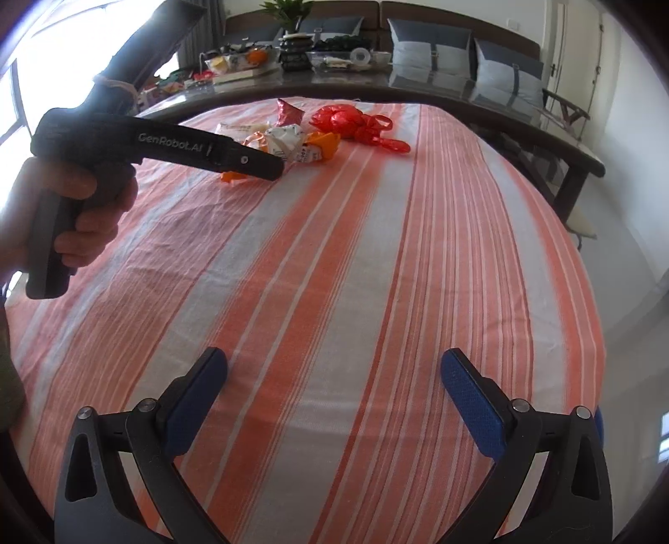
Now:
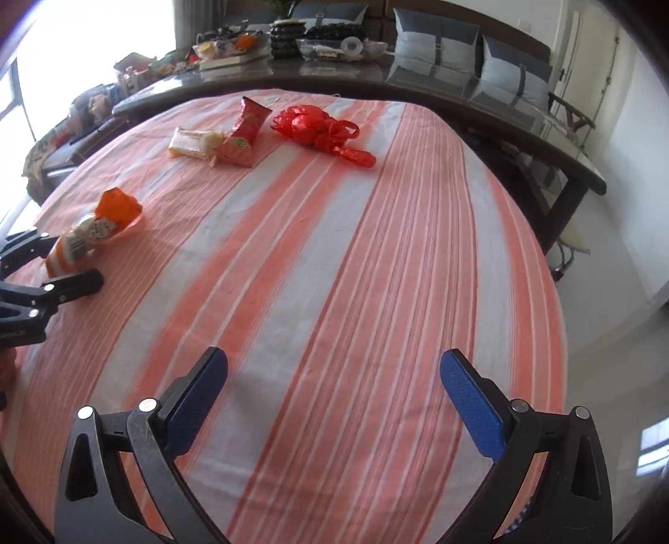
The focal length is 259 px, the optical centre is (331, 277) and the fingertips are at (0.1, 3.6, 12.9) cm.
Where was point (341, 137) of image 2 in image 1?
[377, 129]
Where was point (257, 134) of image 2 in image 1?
[298, 129]
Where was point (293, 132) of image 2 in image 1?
[333, 126]
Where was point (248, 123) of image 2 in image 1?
[291, 119]
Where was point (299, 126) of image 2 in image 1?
[340, 120]
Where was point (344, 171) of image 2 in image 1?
[384, 158]
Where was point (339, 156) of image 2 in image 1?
[378, 145]
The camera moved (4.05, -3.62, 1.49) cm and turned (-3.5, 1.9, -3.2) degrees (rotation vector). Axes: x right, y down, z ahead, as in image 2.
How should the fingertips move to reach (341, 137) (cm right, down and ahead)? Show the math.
Match in image 1: (377, 129)
Lens distortion: too large to triangulate
Depth ≈ 21.4 cm
Right of the camera ≈ 0.9 cm
Down from the camera ≈ -12.9 cm
Offset = (right, down, depth) - fingertips = (0.9, -12.9, 21.4) - (0.1, 3.6, 12.9) = (0.8, -16.5, 8.5) cm
Is that point where the fingertips would close? no
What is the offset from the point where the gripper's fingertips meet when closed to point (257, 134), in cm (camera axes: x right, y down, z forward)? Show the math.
Match in image 1: (298, 129)
Lens distortion: too large to triangulate
Depth ≈ 23.0 cm
Right of the camera ≈ -7.7 cm
Down from the camera ≈ -14.8 cm
Offset = (right, down, depth) - fingertips = (-7.7, -14.8, 23.0) - (0.1, 3.6, 12.9) = (-7.8, -18.4, 10.1) cm
Is that point where the fingertips would close? no
